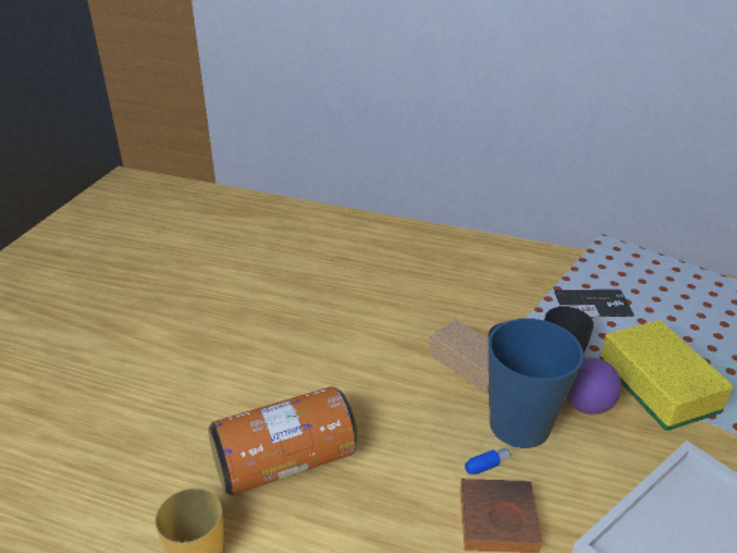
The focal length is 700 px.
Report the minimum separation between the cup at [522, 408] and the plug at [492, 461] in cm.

1.3 cm

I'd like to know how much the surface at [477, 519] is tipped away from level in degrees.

0 deg

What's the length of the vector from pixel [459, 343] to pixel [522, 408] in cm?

13.6 cm

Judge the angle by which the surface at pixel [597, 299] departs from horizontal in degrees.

0 deg

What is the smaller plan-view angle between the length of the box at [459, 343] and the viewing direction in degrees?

43 deg

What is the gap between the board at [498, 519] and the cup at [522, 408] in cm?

4.8 cm

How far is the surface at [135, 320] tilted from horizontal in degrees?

0 deg

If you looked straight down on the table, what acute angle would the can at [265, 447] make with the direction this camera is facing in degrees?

66 deg

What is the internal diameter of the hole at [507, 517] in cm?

3.1 cm

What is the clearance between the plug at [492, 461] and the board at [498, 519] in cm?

1.3 cm

